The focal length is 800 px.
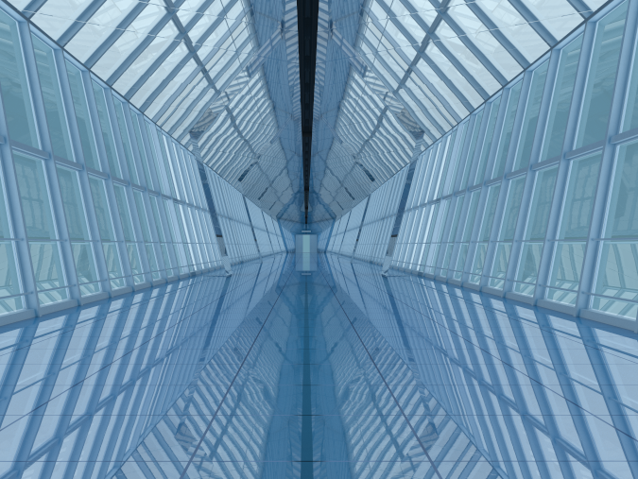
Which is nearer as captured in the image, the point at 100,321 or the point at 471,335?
the point at 471,335

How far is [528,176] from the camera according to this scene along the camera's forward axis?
15.1 metres

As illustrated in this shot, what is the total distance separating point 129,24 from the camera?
11.8 metres

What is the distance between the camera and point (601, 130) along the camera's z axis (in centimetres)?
2967

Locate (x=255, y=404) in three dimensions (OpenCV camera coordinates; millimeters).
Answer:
(-362, 882, 5067)

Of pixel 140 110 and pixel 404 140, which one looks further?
pixel 404 140

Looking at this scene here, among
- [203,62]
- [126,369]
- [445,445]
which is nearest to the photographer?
[445,445]

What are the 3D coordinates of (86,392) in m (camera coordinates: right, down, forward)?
(-1.43, 0.89, 5.45)

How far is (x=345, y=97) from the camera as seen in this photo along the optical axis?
1607cm

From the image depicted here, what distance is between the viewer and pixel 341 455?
3.91m

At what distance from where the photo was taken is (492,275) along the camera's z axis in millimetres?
28783

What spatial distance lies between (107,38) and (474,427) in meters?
10.6

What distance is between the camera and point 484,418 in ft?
15.5

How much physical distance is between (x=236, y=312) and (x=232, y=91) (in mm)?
5836

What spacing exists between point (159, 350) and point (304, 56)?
6.15 meters

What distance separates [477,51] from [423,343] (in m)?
7.39

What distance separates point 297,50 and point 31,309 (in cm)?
485

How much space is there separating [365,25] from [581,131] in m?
20.9

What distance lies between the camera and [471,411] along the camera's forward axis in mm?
4892

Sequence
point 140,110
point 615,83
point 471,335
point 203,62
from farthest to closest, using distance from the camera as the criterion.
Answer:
point 140,110 > point 203,62 > point 615,83 > point 471,335

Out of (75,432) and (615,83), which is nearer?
(75,432)

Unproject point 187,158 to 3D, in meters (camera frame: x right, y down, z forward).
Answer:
(-4.10, -2.47, 25.46)

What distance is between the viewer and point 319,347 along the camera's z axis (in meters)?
7.79
